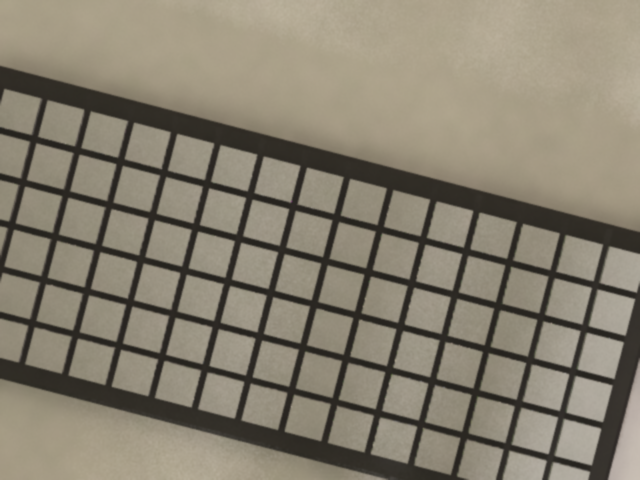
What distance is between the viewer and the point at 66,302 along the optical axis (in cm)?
59.4

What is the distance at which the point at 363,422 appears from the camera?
59.4cm

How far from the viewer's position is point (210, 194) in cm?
59.4

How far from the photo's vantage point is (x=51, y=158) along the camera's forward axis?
0.594 m

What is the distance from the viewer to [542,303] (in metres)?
0.597

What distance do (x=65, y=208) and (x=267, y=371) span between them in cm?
11.1

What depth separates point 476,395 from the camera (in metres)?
0.597

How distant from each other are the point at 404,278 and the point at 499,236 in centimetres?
4.4

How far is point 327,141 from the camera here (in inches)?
24.04

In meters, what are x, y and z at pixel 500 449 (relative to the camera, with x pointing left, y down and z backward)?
(-0.077, 0.089, -0.594)

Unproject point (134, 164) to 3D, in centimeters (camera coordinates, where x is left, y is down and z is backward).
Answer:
(7.9, -3.2, -59.7)

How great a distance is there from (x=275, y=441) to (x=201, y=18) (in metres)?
0.186

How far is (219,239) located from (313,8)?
0.361 ft

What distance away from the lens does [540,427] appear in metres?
0.594

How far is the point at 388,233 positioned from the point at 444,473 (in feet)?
0.346

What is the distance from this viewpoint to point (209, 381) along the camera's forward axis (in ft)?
1.948

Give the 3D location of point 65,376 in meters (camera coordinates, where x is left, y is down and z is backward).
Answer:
(0.109, 0.058, -0.597)

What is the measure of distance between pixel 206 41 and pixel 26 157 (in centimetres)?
9.3
